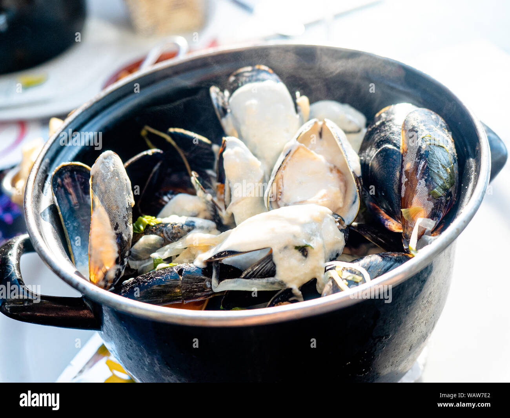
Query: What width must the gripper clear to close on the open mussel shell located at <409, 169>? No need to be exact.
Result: Around 0.04 meters
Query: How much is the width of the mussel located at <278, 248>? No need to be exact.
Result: Around 0.03 meters
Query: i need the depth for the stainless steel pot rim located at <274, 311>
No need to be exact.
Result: Around 0.22 meters
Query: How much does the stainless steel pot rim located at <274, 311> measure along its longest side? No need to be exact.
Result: Around 0.15 meters
